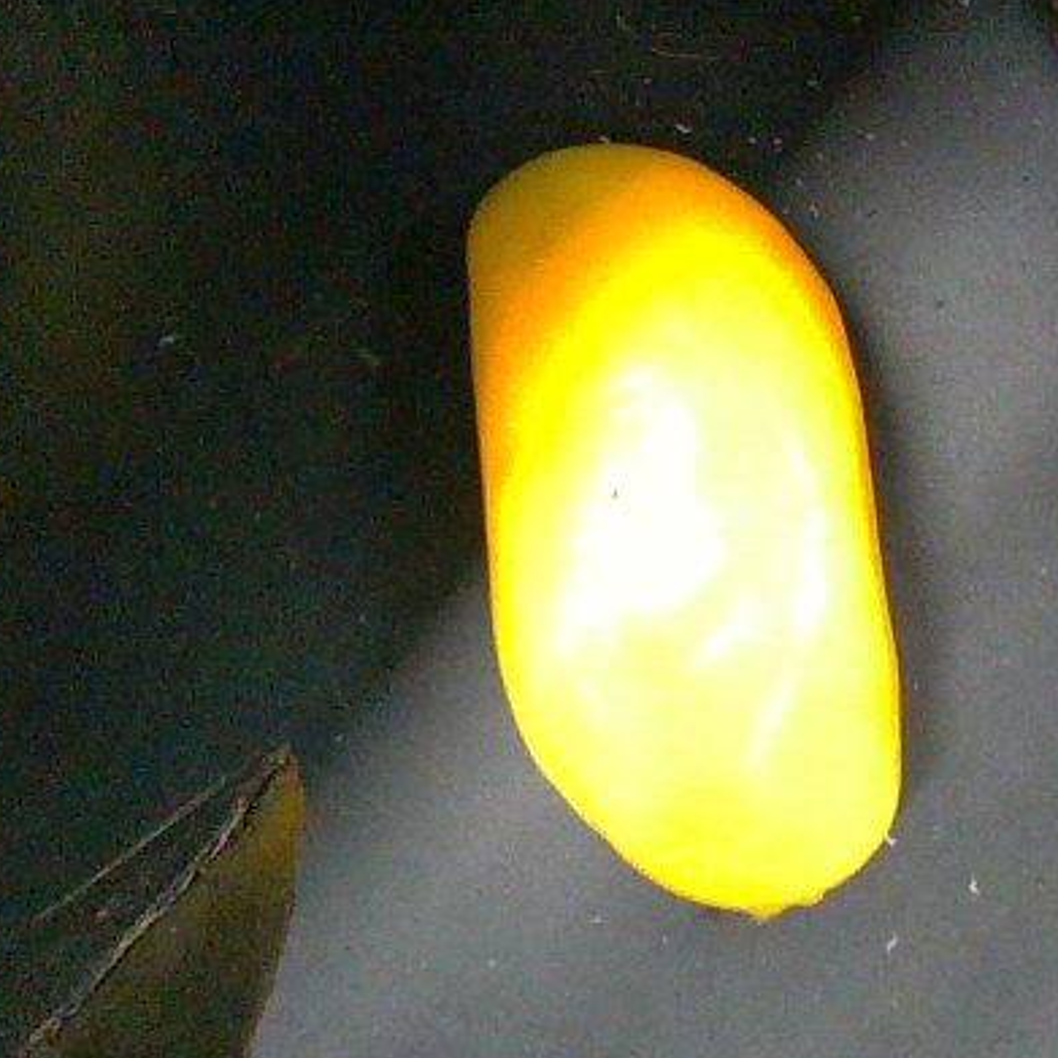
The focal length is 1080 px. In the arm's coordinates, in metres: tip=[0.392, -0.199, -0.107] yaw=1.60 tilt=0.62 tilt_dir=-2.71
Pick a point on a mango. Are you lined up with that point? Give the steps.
Mango: at (677, 523)
Spot straight below the gripper: (802, 734)
Offset right in the picture ≈ -0.016 m
Offset up in the picture ≈ 0.028 m
Picture right, in the arm's axes = (cos(yaw), sin(yaw)) = (cos(1.60), sin(1.60)) = (-0.029, 1.000)
Picture up, in the arm's axes = (-sin(yaw), cos(yaw)) = (-1.000, -0.029)
Move = offset right × picture right + offset up × picture up = -0.016 × (-0.029, 1.000) + 0.028 × (-1.000, -0.029) = (-0.028, -0.017) m
New position = tip + move = (0.392, -0.199) + (-0.028, -0.017) = (0.364, -0.216) m
Distance to move = √((-0.028)² + (-0.017)²) = 0.033 m
Lined up (within 0.02 m)? 0.033 ≥ 0.02, so no
